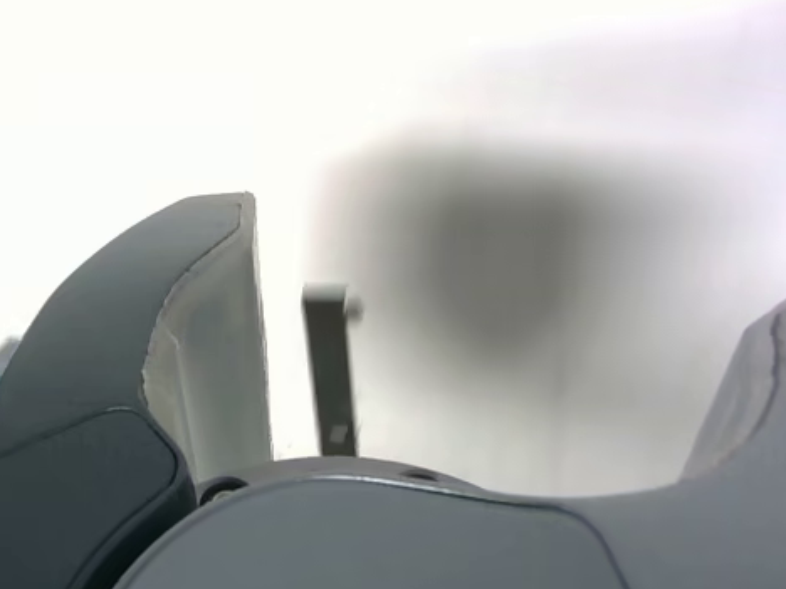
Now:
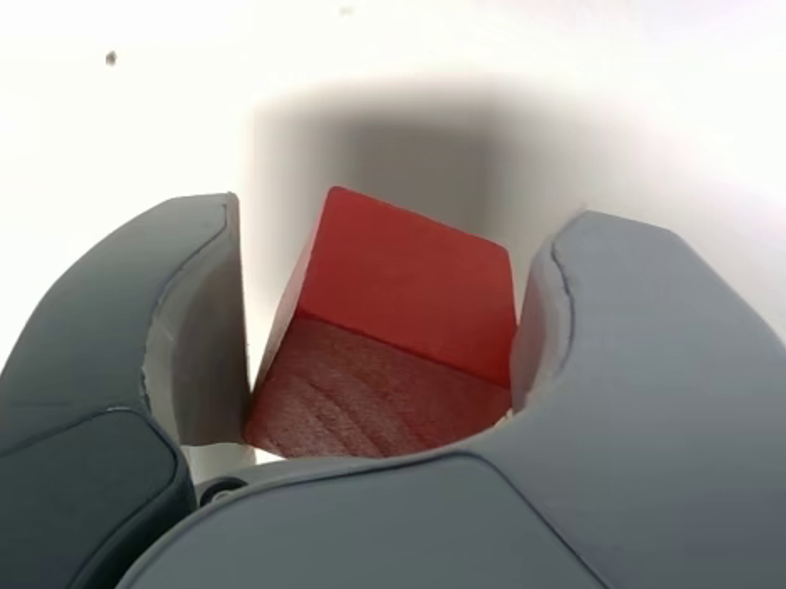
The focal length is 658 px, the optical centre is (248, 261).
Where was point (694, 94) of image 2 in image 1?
out of view
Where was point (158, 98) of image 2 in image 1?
out of view
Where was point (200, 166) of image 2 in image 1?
out of view
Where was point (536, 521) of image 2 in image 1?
on the gripper
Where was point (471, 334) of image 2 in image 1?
out of view
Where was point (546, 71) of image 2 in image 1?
out of view
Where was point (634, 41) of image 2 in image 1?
out of view
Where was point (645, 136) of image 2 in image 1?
out of view
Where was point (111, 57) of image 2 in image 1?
out of view
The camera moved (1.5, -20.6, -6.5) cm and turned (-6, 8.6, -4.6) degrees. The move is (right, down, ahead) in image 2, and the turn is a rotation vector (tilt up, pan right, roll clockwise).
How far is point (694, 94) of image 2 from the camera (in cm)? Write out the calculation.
Same point in image 1: out of view, so can't triangulate
Estimated depth ≈ 19.2 cm
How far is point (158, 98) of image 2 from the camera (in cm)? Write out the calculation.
Same point in image 1: out of view, so can't triangulate
Estimated depth ≈ 22.4 cm
